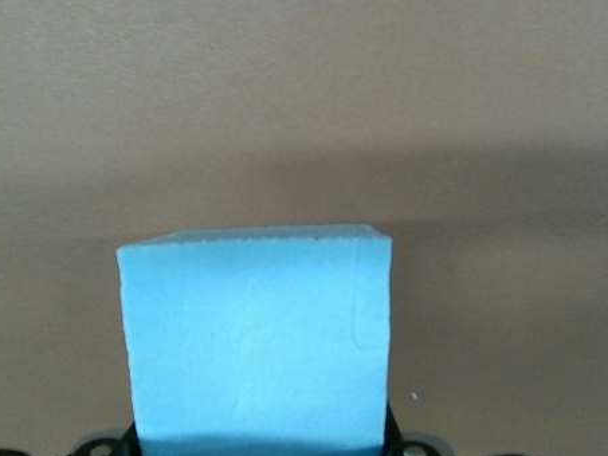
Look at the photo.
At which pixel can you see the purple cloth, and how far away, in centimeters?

This photo doesn't show any purple cloth.

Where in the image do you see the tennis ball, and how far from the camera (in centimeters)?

This photo doesn't show any tennis ball.

Quick one: the blue block at pixel (x=257, y=357) nearer the lens than the surface at (x=26, y=374)? Reply YES or NO.

YES

